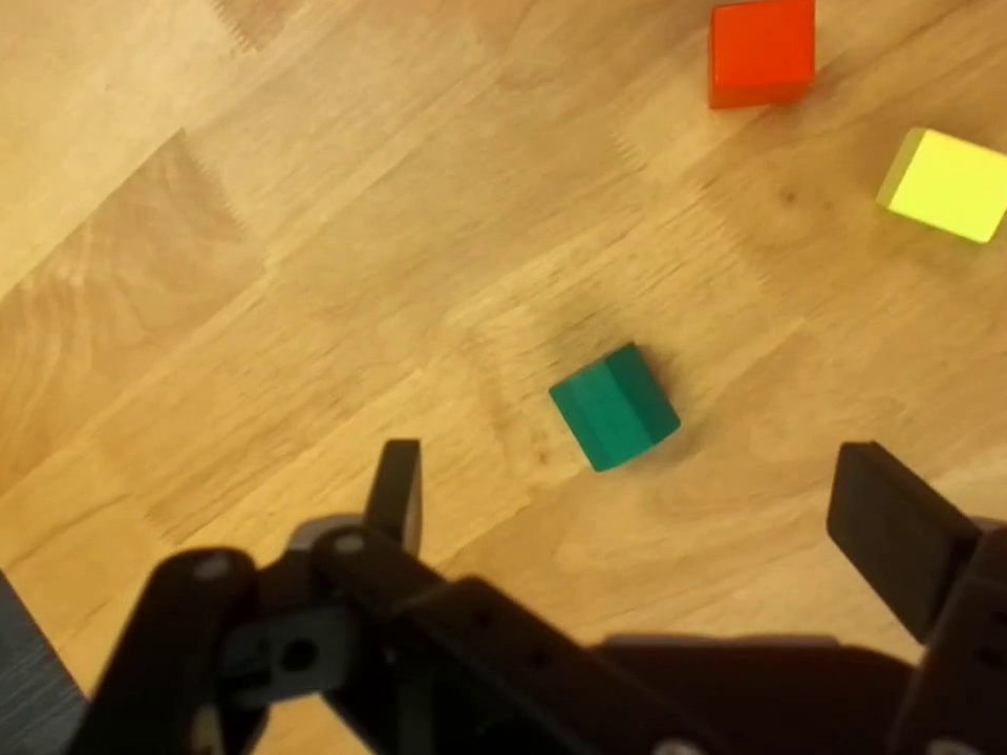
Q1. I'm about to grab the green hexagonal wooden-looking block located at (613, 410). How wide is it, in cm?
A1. 3.8 cm, roughly.

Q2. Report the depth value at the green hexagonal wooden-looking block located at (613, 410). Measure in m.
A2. Close to 0.283 m.

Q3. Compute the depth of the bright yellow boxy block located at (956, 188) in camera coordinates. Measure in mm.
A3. That's 256 mm.

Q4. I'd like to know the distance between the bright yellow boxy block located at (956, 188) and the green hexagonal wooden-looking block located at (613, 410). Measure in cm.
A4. Close to 13.6 cm.

